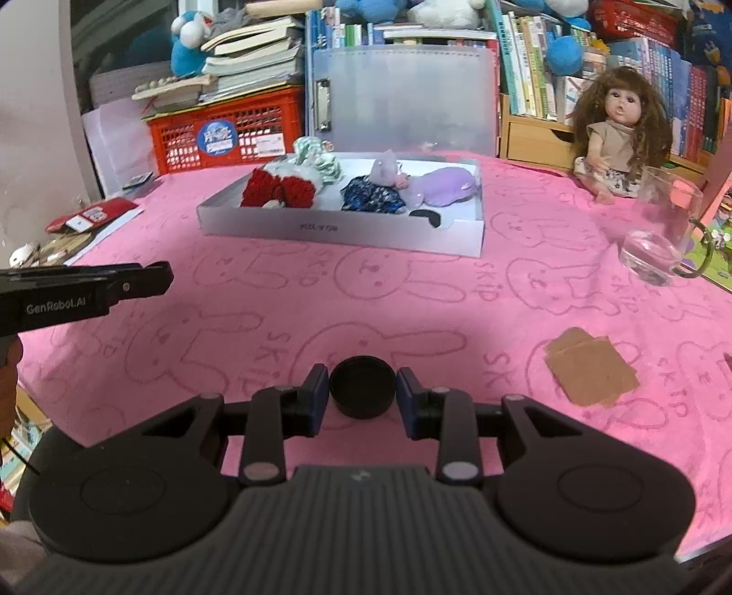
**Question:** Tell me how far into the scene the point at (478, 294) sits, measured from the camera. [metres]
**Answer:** 0.249 m

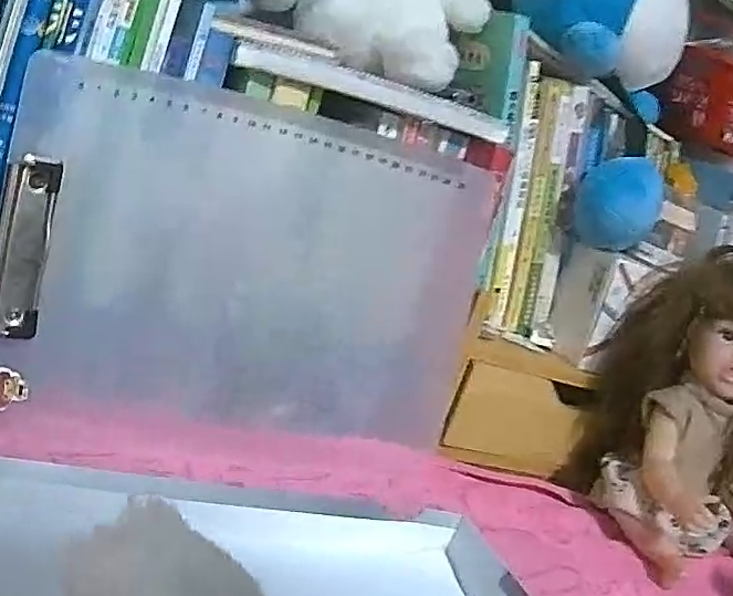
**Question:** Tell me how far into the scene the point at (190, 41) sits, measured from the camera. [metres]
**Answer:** 0.482 m

